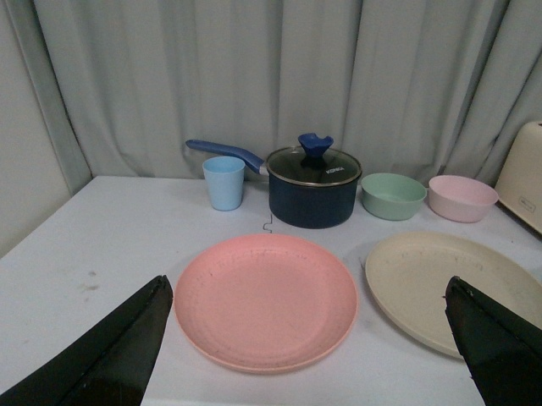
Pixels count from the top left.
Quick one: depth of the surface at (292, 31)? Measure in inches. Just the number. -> 21.4
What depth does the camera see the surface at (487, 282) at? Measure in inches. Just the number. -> 18.4
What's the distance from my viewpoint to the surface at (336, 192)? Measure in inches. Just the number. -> 21.6
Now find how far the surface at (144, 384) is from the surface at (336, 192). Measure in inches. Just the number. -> 19.3
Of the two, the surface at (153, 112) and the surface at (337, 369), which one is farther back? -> surface at (153, 112)
